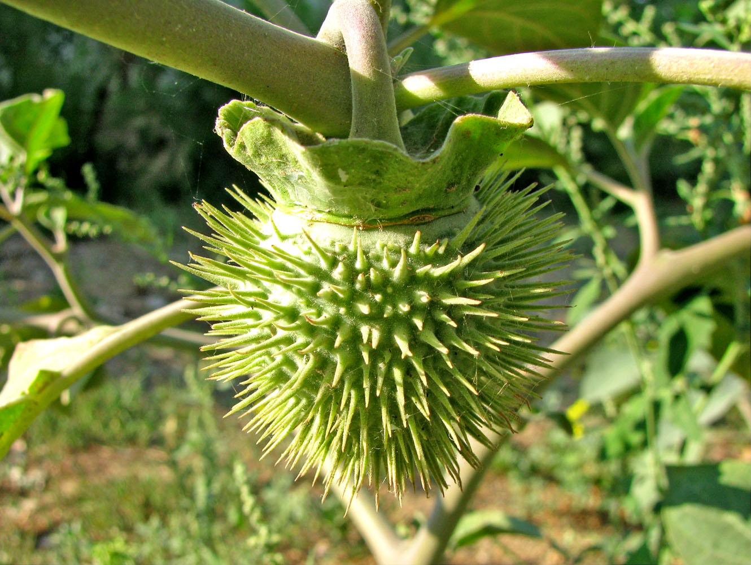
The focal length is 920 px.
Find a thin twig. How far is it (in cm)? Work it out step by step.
Position in the image: (637, 207)
Opposite edges: (591, 168), (659, 248)
Apparent size = sqrt((659 - 591)^2 + (248 - 168)^2) = 105 px
Physical size ≈ 2.1 cm
Depth = focal length * physical size / apparent size = 920 * 2.1 / 105 = 18.4 cm
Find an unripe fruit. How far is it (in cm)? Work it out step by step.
Position in the image: (376, 332)
Opposite edges: (205, 347), (553, 326)
Apparent size = sqrt((553 - 205)^2 + (347 - 326)^2) = 349 px
Physical size ≈ 4.5 cm
Depth = focal length * physical size / apparent size = 920 * 4.5 / 349 = 11.9 cm
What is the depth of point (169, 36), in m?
0.10
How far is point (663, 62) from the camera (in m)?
0.11
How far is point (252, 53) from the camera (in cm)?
10.4
